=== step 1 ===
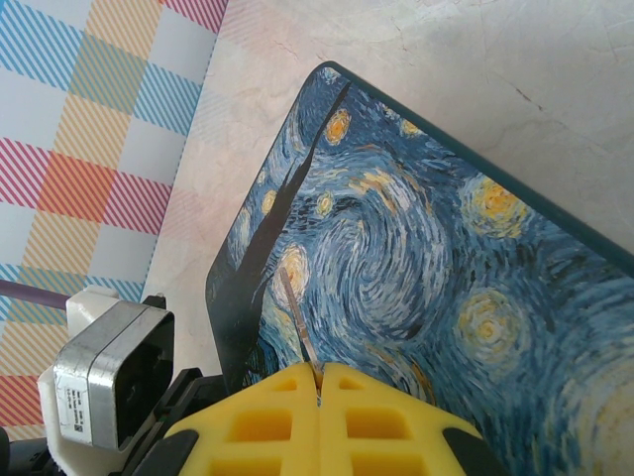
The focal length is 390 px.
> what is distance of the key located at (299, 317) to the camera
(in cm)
Around 13.0 cm.
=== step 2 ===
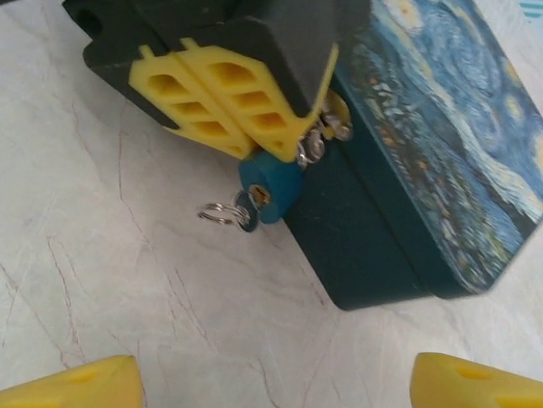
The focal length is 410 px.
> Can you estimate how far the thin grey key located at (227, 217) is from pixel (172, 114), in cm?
Around 3.6 cm.
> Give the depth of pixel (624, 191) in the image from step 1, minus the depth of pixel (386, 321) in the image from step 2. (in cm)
-8.9 cm.
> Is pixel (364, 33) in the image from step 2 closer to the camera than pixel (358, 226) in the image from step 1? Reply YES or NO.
NO.
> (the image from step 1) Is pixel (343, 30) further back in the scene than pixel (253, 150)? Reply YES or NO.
NO.
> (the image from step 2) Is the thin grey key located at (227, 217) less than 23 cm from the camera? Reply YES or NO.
YES.
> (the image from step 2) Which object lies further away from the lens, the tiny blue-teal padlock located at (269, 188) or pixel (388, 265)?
Pixel (388, 265).
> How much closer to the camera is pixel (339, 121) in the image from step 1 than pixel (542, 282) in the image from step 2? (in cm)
17.8 cm.
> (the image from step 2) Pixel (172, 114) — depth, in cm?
Around 12.5 cm.
